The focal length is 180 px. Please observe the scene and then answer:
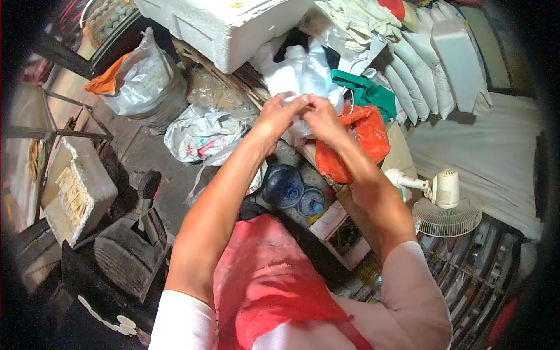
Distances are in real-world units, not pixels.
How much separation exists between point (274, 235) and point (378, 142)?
526 millimetres

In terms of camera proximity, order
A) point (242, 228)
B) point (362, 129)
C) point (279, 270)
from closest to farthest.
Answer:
point (279, 270) < point (362, 129) < point (242, 228)

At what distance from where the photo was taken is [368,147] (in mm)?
625

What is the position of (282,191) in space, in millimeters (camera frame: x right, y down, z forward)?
(38, 68, 916)

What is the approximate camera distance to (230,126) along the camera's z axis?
0.85 metres

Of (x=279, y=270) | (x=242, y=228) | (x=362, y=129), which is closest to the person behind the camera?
(x=279, y=270)

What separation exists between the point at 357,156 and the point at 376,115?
1.164 feet

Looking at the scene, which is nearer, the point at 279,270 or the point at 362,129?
the point at 279,270

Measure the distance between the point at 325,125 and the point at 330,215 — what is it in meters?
0.71

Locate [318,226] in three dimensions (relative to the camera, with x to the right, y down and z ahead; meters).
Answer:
(0.236, 0.273, 0.951)

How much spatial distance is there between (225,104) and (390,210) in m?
0.93

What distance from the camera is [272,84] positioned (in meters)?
0.41

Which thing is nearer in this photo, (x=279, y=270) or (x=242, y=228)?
(x=279, y=270)

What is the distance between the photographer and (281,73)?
15.72 inches

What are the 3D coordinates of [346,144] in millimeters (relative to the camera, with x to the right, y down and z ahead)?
(135, -64, 322)

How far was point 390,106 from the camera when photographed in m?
0.61

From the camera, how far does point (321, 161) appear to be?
2.019 ft

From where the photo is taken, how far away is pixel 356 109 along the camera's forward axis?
0.51 metres

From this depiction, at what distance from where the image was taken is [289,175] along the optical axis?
0.94m

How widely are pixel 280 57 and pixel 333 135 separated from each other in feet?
0.87

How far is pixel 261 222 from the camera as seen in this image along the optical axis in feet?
2.51

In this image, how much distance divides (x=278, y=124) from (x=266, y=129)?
0.02 m
